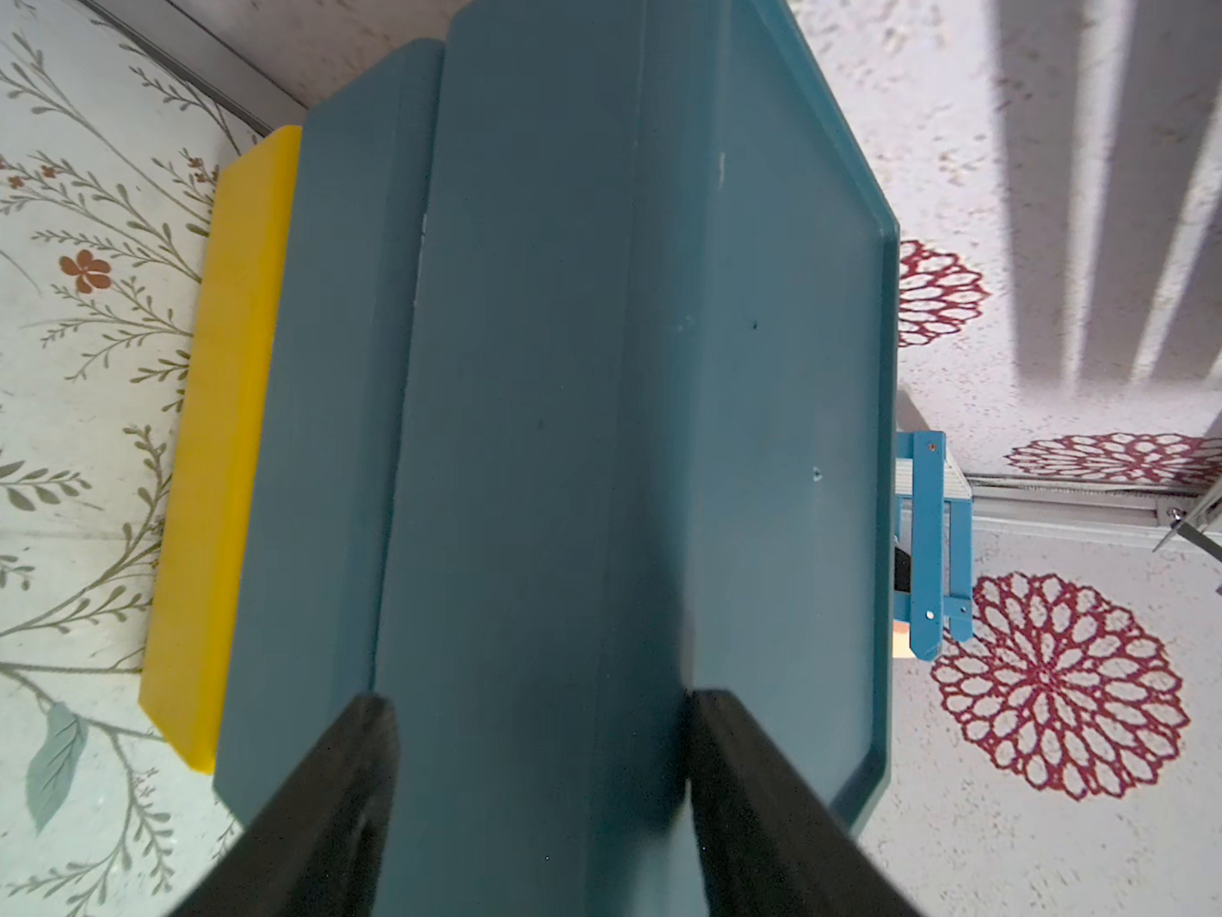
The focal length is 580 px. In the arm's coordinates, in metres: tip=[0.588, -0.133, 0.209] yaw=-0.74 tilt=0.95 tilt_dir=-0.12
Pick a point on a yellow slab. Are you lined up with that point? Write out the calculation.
Yellow slab: at (217, 457)
Where the gripper would land if lowered straight down: (555, 722)
Error right in the image ≈ -0.003 m
Error up in the image ≈ 0.034 m
Image right, in the arm's axes = (cos(yaw), sin(yaw)) = (cos(-0.74), sin(-0.74)) = (0.738, -0.674)
Image up, in the arm's axes = (-sin(yaw), cos(yaw)) = (0.674, 0.738)
Move = error right × image right + error up × image up = -0.003 × (0.738, -0.674) + 0.034 × (0.674, 0.738) = (0.021, 0.027) m
Goal = tip + move = (0.588, -0.133) + (0.021, 0.027) = (0.609, -0.106) m
Distance to move = √(0.021² + 0.027²) = 0.034 m
Lined up (within 0.02 m)? 0.034 ≥ 0.02, so no
